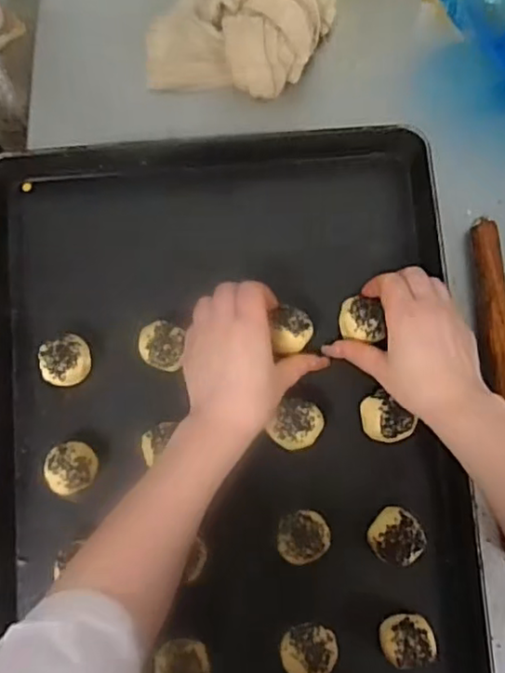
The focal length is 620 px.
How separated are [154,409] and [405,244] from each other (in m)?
0.276

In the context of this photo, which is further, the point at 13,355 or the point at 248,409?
the point at 13,355

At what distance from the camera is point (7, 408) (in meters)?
0.540

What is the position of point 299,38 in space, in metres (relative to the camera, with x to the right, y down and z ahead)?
(0.043, -0.259, 0.576)

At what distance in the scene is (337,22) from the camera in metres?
0.637

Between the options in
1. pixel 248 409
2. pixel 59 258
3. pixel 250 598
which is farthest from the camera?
pixel 59 258

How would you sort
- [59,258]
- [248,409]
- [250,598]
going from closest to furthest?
1. [248,409]
2. [250,598]
3. [59,258]

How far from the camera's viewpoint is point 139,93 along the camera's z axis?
2.173 feet

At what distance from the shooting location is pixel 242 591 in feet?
1.719

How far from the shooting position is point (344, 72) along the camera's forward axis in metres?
0.641

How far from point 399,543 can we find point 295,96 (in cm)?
45.2

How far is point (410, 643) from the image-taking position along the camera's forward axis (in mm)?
462

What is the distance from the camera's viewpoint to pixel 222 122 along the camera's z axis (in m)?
0.663

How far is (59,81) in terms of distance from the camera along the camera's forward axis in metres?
0.638

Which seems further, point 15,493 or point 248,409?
point 15,493

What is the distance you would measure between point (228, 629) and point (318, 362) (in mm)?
244

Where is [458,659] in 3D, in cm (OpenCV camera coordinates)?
(16.9, 26.5, 47.5)

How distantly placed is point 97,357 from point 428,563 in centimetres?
34.4

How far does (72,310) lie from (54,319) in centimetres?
1.8

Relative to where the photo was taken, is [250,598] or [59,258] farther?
[59,258]

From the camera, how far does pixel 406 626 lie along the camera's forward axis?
469 mm

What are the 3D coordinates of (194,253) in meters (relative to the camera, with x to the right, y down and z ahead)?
(-0.053, -0.075, 0.603)

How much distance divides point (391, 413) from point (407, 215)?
18.8 centimetres
